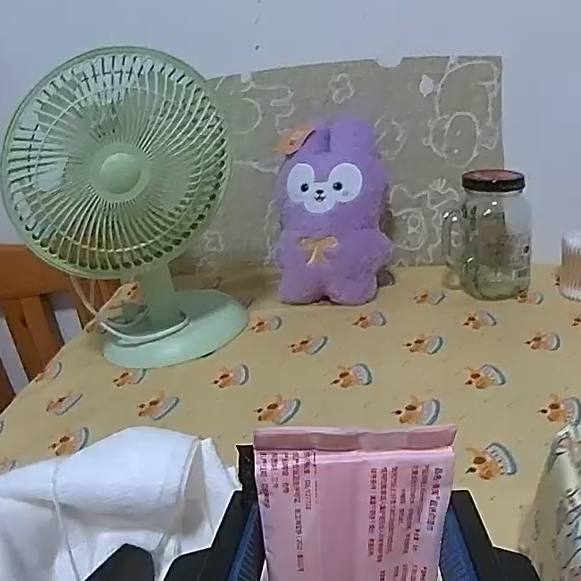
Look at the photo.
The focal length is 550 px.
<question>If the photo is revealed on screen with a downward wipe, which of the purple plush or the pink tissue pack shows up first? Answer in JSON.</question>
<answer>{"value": "the purple plush"}</answer>
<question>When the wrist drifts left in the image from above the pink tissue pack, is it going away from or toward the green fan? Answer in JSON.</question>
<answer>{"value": "toward"}</answer>
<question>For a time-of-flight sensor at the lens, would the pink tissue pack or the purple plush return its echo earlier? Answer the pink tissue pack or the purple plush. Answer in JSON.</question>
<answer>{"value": "the pink tissue pack"}</answer>
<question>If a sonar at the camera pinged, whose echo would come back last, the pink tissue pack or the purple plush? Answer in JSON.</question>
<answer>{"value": "the purple plush"}</answer>
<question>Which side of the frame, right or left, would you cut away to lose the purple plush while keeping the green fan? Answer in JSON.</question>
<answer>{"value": "right"}</answer>
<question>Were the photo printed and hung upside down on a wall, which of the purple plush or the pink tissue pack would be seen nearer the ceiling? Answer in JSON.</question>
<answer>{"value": "the pink tissue pack"}</answer>
